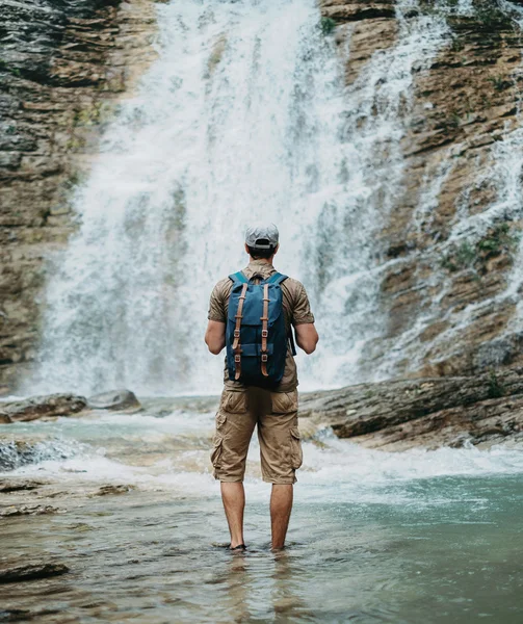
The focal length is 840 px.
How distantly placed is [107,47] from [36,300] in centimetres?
887

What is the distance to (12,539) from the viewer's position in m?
4.72

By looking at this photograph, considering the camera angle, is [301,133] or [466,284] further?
[301,133]

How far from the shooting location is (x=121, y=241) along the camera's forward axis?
2081cm

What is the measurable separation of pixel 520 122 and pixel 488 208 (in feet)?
9.75

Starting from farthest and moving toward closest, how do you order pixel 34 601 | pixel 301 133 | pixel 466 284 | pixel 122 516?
1. pixel 301 133
2. pixel 466 284
3. pixel 122 516
4. pixel 34 601

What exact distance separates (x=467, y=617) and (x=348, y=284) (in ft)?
51.4

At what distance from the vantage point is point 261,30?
78.5 feet

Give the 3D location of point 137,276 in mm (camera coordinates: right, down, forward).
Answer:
(-2987, -866, 20391)

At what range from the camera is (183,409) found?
13422 mm

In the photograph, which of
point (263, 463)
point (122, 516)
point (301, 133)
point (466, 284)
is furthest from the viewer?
point (301, 133)

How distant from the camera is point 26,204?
21375 millimetres

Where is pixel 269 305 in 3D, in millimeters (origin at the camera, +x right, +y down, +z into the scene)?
(43, -35, 4355)

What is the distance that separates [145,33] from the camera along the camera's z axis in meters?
25.3

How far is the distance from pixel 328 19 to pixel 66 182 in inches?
331

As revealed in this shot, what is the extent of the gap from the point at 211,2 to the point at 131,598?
25078 mm

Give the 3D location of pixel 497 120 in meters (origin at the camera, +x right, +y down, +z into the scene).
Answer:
(5.64, -4.58, 20.17)

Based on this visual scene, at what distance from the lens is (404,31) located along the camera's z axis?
22188 millimetres

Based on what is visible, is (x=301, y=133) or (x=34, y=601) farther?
(x=301, y=133)

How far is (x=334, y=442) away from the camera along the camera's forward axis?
11.2 metres

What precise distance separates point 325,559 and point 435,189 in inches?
628

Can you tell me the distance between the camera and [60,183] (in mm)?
21891

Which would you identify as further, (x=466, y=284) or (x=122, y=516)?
(x=466, y=284)
